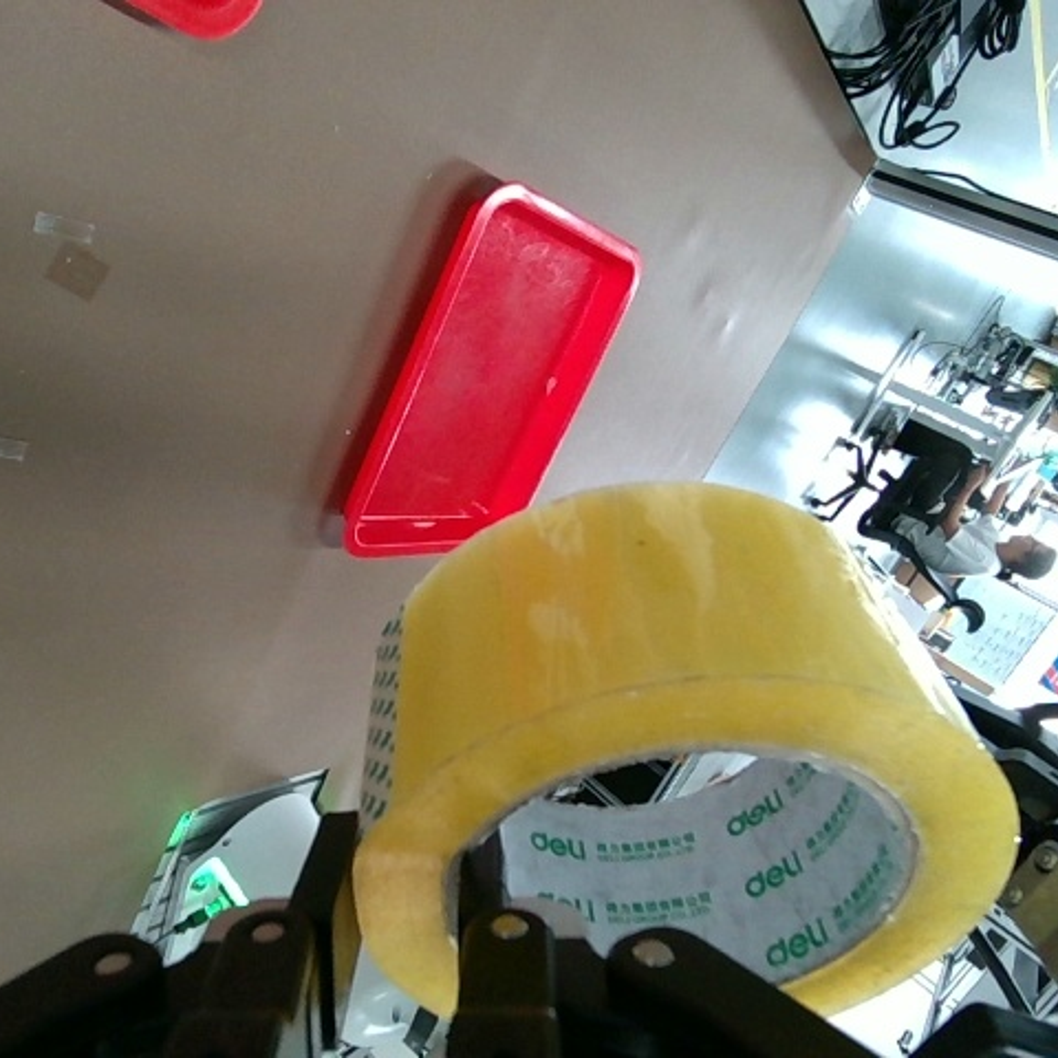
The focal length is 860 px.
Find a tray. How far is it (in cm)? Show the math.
Pixel: (534, 292)
Opposite edges: (401, 553), (571, 214)
Size in the image = √((571 − 401)² + (553 − 214)²) = 379 px
Actual size ≈ 34.3 cm
Depth = focal length × actual size / size in the image = 860 × 34.3 / 379 = 77.8 cm
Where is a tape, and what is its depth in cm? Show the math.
Pixel: (631, 622)
Opposite edges: (371, 749), (981, 749)
Size in the image = 981 − 371 = 610 px
Actual size ≈ 9.5 cm
Depth = focal length × actual size / size in the image = 860 × 9.5 / 610 = 13.4 cm
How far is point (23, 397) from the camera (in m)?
0.493
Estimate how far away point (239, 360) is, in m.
0.593
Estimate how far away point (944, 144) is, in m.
1.250
